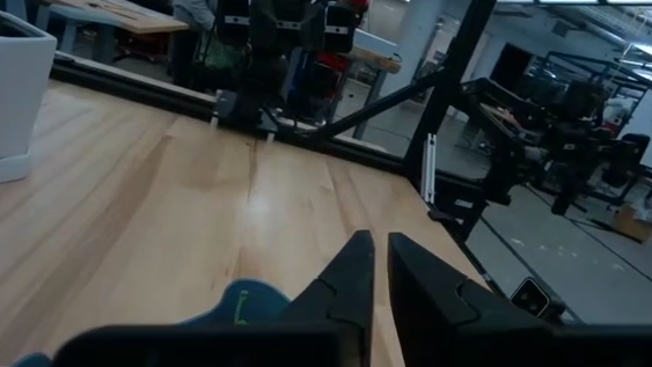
Q: Where along the depth axis is point (544, 4), counting from the camera?
[A] 16 ft [B] 10 ft [C] 24 ft [D] 6 ft
A: A
Q: Where along the depth axis is point (606, 228), counting from the camera?
[A] 31 ft [B] 65 ft [C] 15 ft
A: C
Q: Where along the depth axis is point (522, 112), counting from the camera?
[A] 3 ft [B] 5 ft
A: A
Q: Where along the depth axis is point (544, 68), counting from the camera?
[A] 4 ft [B] 16 ft [C] 7 ft [D] 10 ft
A: B
